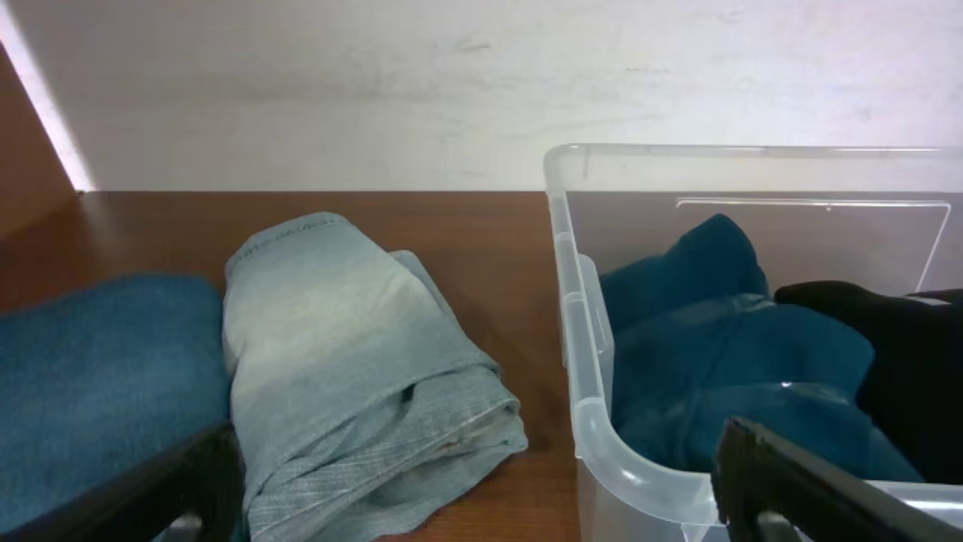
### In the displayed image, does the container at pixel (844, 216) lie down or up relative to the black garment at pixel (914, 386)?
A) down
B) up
B) up

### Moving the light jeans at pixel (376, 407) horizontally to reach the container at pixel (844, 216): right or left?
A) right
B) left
A) right

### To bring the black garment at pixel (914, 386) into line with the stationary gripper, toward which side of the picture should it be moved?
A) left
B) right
A) left

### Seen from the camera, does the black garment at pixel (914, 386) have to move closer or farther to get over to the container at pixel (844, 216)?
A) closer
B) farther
B) farther

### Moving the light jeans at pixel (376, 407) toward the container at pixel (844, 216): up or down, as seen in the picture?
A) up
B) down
A) up

